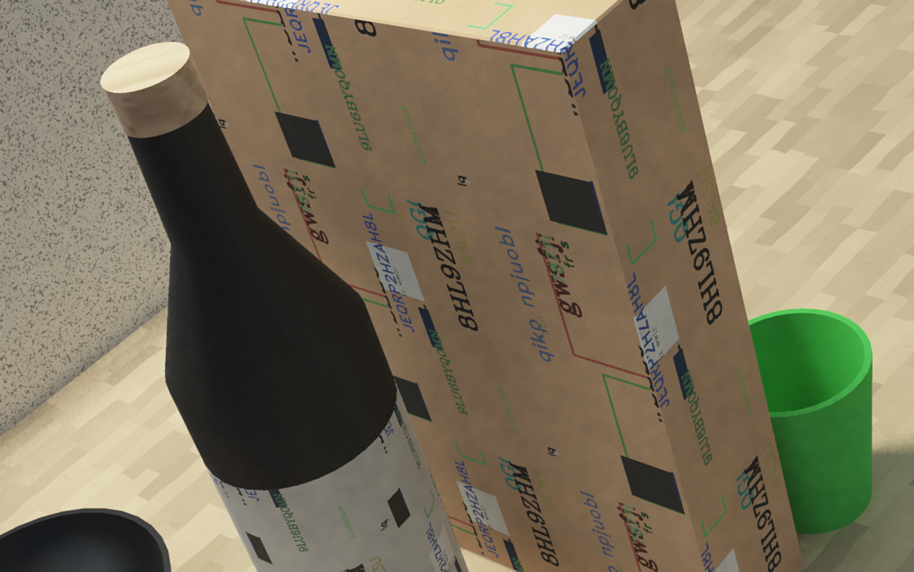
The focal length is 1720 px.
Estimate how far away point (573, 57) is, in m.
0.524
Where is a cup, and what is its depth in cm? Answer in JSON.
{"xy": [826, 430], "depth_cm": 67.7}
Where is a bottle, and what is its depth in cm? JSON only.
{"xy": [273, 355], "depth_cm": 57.7}
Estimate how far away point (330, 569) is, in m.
0.625
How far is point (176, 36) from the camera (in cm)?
95.9
